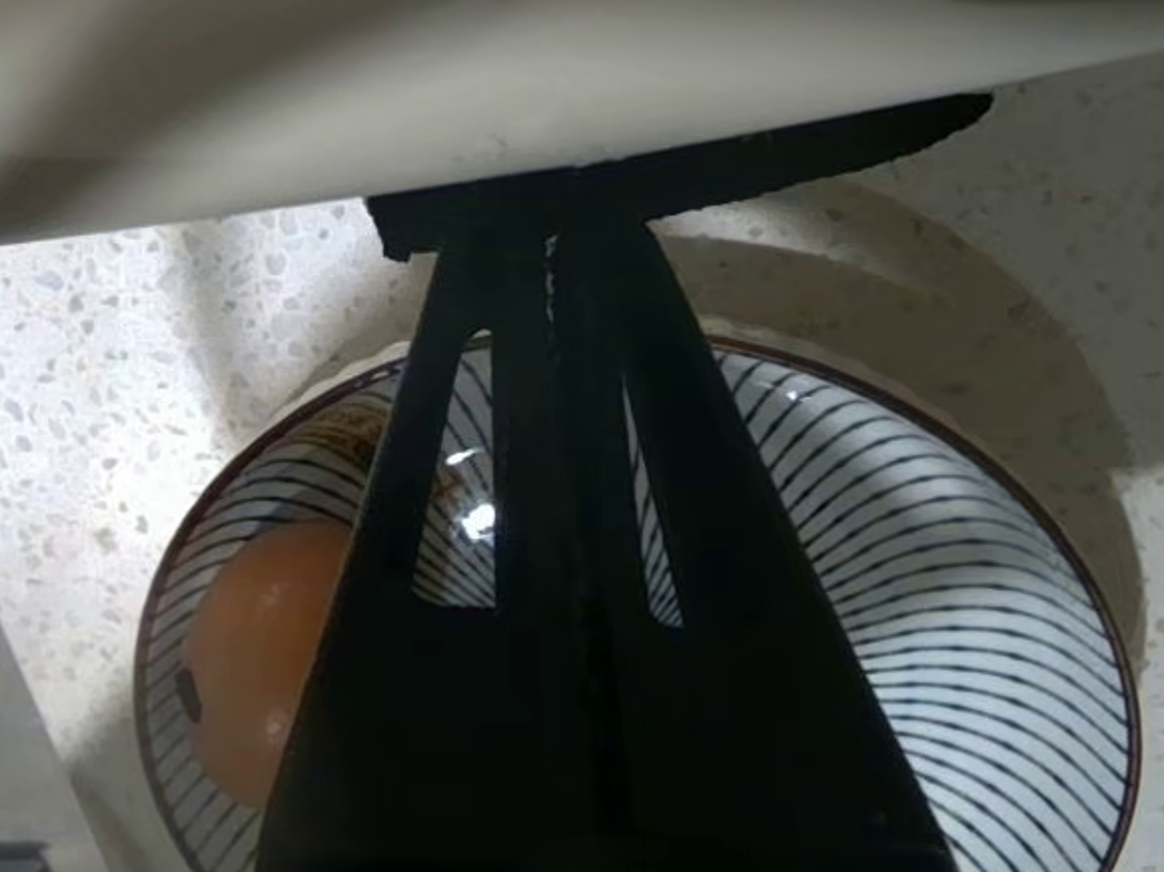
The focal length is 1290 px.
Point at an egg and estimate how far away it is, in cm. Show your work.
Pixel: (244, 659)
Edge pixels: (210, 776), (291, 523)
Size in pixels = √((291 - 210)² + (776 - 523)²) = 266 px
Actual size ≈ 4.9 cm
Depth = focal length × actual size / size in pixels = 1290 × 4.9 / 266 = 23.8 cm
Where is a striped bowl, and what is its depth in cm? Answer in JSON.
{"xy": [933, 613], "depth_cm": 21.7}
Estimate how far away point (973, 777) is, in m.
0.23
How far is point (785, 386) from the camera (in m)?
0.21
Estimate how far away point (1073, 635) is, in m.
0.21
